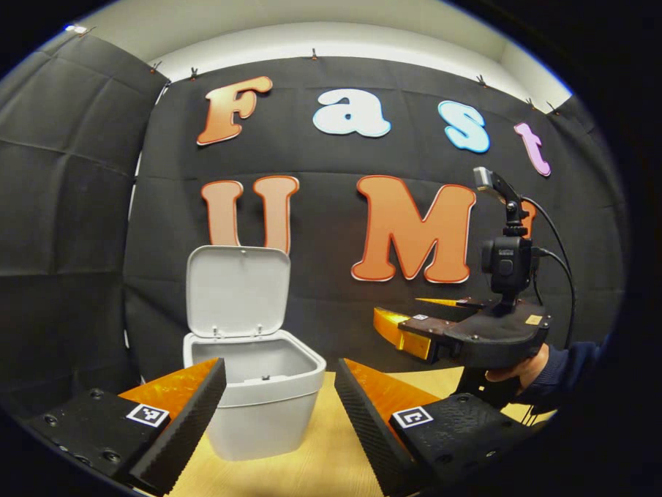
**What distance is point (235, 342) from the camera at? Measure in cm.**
approximately 47.1 cm

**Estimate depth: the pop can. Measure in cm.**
not in the image

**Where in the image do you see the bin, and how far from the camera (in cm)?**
(265, 392), 28.5 cm

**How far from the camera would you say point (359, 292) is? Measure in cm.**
approximately 72.6 cm

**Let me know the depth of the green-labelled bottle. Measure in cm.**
green-labelled bottle not visible

